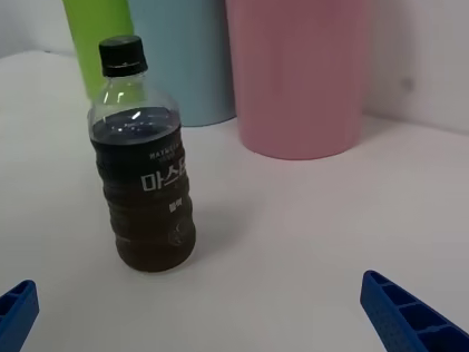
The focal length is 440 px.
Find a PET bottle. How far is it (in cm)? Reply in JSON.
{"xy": [144, 163], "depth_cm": 30.5}
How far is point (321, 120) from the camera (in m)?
0.47
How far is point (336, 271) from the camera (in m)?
0.34
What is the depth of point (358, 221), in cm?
38.8
